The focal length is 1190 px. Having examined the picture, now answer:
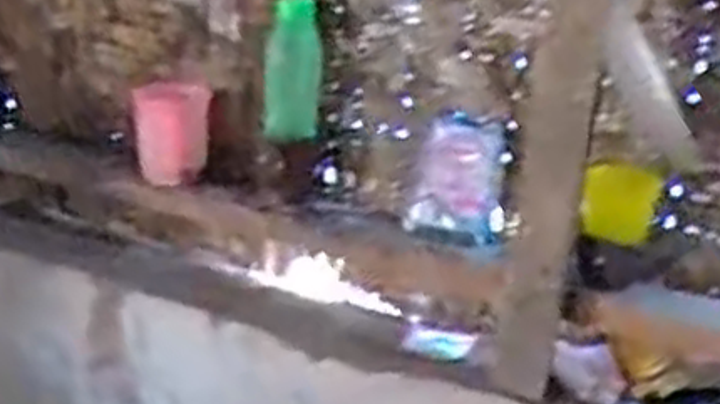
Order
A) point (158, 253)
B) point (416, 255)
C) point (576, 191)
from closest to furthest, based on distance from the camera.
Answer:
point (576, 191), point (416, 255), point (158, 253)

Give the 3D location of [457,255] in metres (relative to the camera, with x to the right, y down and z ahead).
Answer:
(0.113, 0.062, 1.373)

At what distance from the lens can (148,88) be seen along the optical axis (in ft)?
4.89

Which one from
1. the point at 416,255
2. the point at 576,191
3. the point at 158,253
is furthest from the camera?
the point at 158,253

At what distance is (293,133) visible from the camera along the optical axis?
142.6cm

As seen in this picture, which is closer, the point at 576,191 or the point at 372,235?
the point at 576,191

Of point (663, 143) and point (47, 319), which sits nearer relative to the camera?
point (663, 143)

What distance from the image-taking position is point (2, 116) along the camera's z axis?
157.3 centimetres

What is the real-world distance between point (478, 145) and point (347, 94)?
168 millimetres

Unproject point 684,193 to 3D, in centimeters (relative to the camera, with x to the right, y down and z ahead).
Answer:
(35.4, -0.9, 129.2)

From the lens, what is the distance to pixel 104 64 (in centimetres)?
153.8

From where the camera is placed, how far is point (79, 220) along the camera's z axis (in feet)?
5.08

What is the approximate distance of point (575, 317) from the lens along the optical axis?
127.9 centimetres

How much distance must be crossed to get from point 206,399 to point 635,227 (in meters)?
0.55

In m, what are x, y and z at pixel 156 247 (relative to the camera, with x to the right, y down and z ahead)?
(-0.261, 0.058, 1.527)

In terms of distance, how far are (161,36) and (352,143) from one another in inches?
10.69

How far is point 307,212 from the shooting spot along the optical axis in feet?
4.65

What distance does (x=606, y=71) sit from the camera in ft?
3.86

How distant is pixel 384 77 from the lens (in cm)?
137.3

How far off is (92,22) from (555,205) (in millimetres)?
628

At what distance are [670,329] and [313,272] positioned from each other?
44.0cm

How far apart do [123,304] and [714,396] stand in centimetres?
69.4

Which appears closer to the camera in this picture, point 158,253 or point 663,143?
point 663,143
